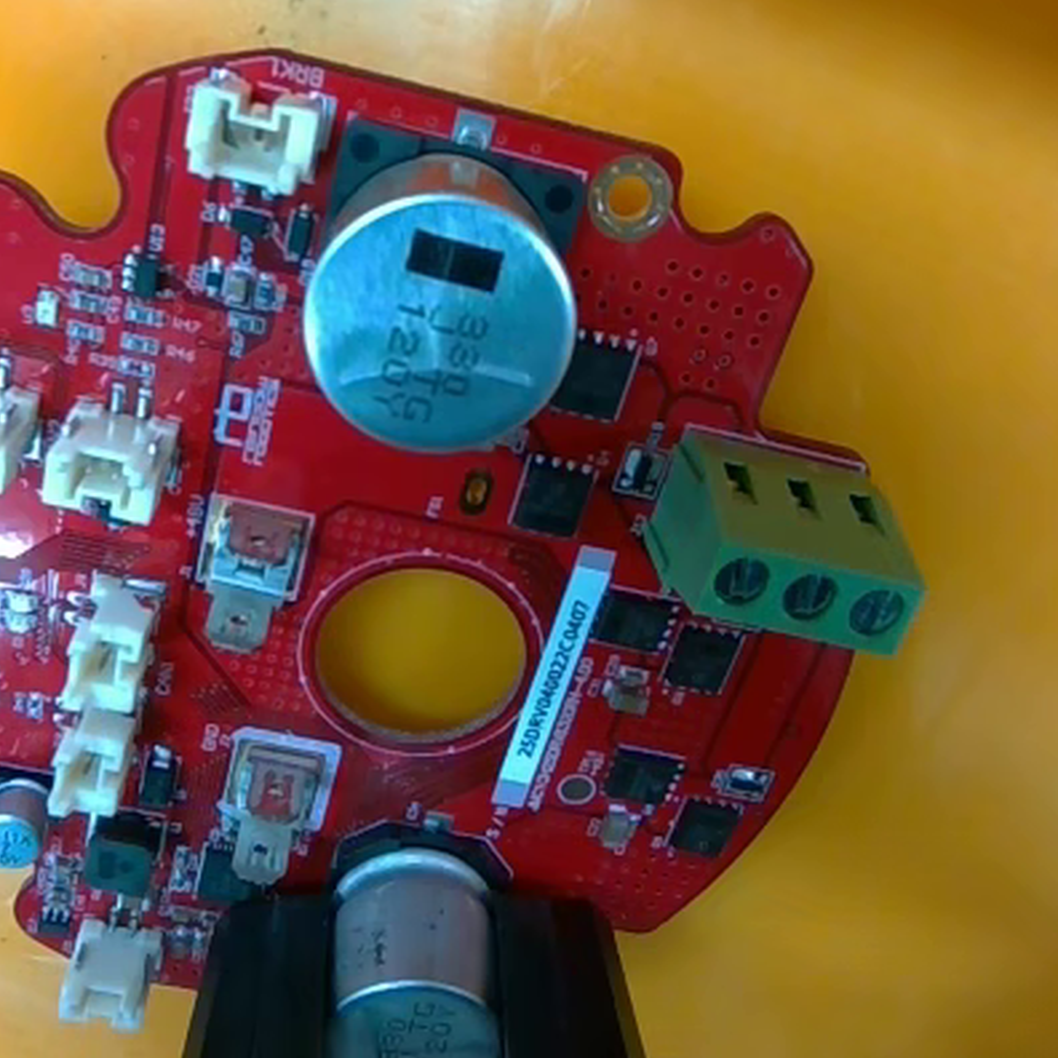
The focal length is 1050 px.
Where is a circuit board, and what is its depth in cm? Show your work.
Location: (340, 516)
Edges: (254, 55), (397, 819)
Apparent span = √((397 − 254)² + (819 − 55)²) = 777 px
Real span ≈ 6.8 cm
Distance = focal length × real span / apparent span = 1050 × 6.8 / 777 = 9.2 cm
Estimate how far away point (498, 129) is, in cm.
7.7
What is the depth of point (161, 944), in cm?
10.4
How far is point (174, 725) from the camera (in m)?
0.096
